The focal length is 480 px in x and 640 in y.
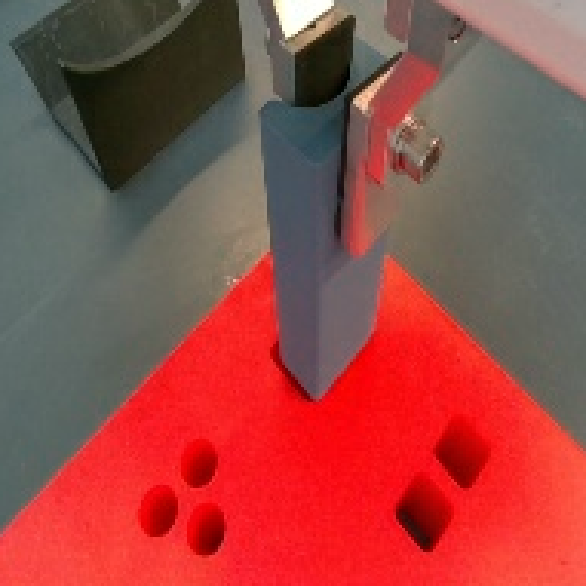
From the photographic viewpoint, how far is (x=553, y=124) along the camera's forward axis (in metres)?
0.330

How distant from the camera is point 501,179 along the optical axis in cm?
31.2

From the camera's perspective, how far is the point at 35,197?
1.052 feet

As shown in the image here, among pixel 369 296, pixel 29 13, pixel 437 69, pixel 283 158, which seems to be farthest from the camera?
pixel 29 13

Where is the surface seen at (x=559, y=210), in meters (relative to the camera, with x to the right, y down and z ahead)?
(0.170, -0.040, 0.300)

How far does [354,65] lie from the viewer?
0.462 ft

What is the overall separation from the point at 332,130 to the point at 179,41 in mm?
209

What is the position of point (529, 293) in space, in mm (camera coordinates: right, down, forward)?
(138, 0, 276)

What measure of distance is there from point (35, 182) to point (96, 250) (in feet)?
0.220

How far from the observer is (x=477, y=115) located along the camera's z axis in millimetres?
336

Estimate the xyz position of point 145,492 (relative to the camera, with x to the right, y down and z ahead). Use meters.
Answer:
(-0.058, 0.059, 0.190)

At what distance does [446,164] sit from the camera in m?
0.319

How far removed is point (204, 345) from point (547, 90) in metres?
0.290

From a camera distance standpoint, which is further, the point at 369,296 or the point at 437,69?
the point at 369,296

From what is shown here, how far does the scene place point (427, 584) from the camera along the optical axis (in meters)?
0.172

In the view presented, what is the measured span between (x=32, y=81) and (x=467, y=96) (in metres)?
0.309

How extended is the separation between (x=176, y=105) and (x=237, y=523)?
22.2 cm

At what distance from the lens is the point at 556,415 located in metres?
0.246

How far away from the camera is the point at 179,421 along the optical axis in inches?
7.91

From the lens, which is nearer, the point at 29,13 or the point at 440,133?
the point at 440,133

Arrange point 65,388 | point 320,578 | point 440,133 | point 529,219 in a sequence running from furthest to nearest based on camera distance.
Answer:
point 440,133 → point 529,219 → point 65,388 → point 320,578

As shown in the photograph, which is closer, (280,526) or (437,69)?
(437,69)

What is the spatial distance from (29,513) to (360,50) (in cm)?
17.7
